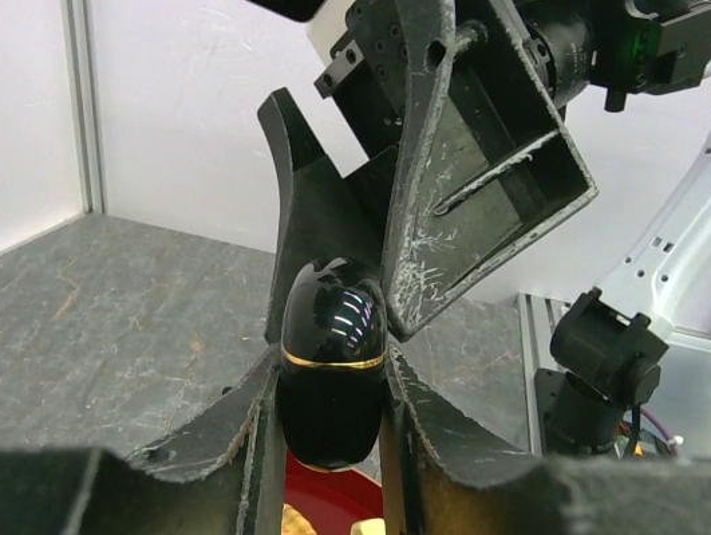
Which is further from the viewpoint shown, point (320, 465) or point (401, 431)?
point (320, 465)

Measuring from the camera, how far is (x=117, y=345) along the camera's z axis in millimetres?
561

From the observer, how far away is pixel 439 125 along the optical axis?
159 mm

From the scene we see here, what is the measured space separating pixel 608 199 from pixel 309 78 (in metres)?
0.447

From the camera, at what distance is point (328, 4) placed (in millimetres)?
227

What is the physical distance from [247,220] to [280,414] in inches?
30.19

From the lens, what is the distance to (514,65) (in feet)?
0.532

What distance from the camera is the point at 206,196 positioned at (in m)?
0.853

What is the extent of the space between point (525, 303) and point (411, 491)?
74.6cm

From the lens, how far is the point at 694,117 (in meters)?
0.670

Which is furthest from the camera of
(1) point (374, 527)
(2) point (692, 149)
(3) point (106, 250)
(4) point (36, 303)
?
(3) point (106, 250)

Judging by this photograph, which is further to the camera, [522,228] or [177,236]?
[177,236]

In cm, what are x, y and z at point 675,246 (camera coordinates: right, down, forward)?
(26.5, -1.8, 43.8)

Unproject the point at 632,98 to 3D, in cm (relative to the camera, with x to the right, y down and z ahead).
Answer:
(35.2, -21.4, 67.8)

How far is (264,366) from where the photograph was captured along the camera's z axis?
0.412ft

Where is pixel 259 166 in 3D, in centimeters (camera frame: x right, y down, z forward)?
(-14.9, -15.4, 81.3)

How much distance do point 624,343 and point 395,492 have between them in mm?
406

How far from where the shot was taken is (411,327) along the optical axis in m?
0.141

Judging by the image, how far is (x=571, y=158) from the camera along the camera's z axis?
0.540 feet

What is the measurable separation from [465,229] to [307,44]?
65.3 centimetres

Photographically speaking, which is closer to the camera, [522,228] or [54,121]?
[522,228]

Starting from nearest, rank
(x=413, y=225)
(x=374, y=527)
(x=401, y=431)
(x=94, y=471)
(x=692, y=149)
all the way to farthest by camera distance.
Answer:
(x=94, y=471) < (x=401, y=431) < (x=413, y=225) < (x=374, y=527) < (x=692, y=149)

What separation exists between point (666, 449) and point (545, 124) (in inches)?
19.80
